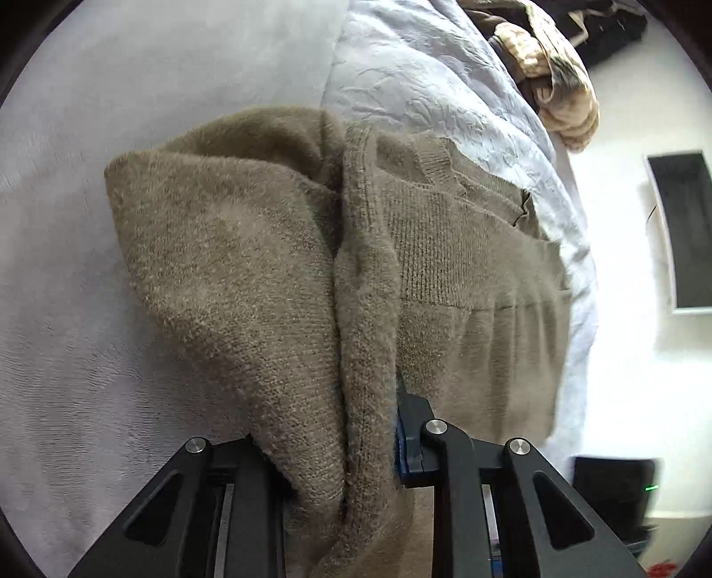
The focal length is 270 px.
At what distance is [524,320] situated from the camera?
0.218 m

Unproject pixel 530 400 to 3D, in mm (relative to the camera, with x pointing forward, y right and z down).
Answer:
(222, 173, 98)

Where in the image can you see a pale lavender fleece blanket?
(66,334)

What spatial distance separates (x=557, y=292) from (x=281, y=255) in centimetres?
34.0

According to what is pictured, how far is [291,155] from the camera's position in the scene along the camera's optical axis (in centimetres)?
11.9

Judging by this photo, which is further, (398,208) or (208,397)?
(398,208)

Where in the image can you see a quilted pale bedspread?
(445, 89)

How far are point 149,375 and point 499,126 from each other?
36.0 centimetres

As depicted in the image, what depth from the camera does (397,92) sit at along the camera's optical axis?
0.539 ft

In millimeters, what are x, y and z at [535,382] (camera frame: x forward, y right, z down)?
(229, 182, 82)

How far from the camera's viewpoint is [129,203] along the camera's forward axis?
72mm

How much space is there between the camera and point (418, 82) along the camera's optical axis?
0.177 meters

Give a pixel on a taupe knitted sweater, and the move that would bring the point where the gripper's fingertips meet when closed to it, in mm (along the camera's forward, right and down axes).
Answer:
(249, 266), offset (-42, -36, -47)

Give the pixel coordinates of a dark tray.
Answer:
(685, 231)

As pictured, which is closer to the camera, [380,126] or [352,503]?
[352,503]

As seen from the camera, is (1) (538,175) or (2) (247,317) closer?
(2) (247,317)

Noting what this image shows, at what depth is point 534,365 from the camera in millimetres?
228

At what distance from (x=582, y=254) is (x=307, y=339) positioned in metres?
0.557

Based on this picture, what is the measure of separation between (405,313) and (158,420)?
129 mm

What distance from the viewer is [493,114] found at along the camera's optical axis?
0.237 meters

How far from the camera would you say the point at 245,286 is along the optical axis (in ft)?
0.277
